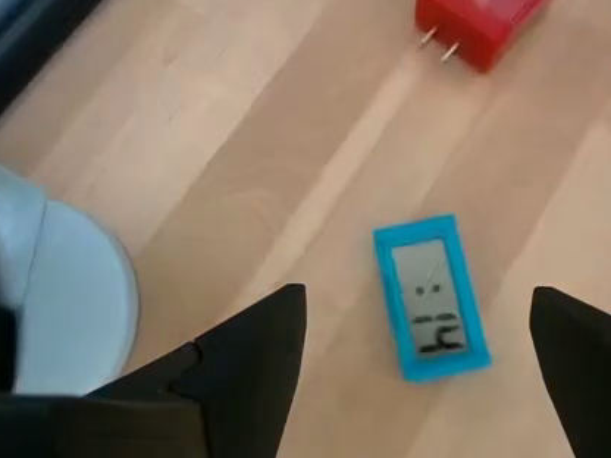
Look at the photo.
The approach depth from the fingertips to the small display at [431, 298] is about 7.5 cm.
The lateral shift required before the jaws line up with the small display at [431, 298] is 1.3 cm right.
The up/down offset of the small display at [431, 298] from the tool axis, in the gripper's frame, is 4.0 cm down.
